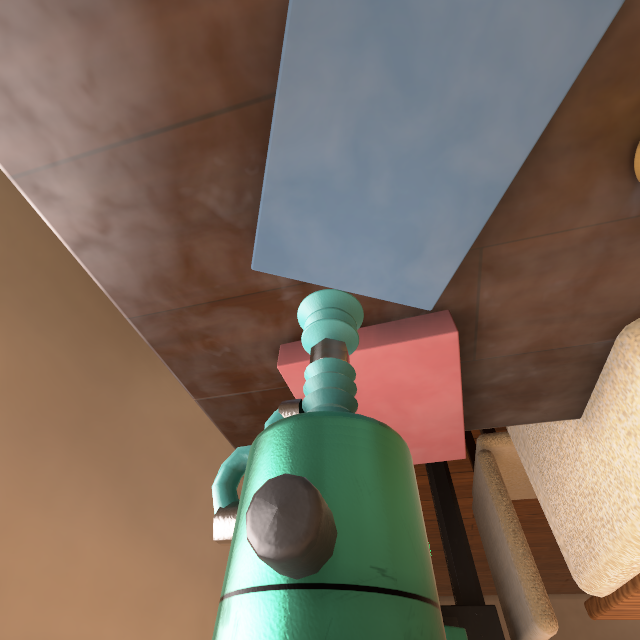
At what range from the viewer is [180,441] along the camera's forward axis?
2.044 feet

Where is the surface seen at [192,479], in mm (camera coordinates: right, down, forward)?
(-246, 307, 638)

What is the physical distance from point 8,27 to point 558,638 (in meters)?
6.318

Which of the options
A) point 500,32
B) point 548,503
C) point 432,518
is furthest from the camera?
point 432,518

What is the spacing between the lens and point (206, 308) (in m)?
0.298

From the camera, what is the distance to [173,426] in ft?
2.005

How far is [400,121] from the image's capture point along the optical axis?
172 millimetres

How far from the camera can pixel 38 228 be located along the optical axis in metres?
0.425

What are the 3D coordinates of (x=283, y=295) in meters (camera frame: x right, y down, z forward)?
(-0.032, -0.021, 0.286)

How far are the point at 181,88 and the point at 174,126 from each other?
0.071 feet

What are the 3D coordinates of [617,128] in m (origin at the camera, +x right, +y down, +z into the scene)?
(0.178, -0.114, 0.198)

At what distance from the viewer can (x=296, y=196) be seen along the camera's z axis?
0.200 metres

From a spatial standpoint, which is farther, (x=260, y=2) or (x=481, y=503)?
(x=481, y=503)

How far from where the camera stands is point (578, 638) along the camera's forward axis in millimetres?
3959

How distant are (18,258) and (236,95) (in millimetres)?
376

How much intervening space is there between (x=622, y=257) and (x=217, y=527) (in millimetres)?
325

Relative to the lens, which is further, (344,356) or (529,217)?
(529,217)

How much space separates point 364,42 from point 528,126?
9.4 cm

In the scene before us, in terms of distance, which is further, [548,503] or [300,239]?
[548,503]

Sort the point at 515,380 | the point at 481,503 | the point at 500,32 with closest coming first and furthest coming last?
1. the point at 500,32
2. the point at 515,380
3. the point at 481,503

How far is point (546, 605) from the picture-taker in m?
0.732

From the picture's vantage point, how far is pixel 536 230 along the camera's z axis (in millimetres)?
241

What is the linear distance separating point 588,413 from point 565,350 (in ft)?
0.378
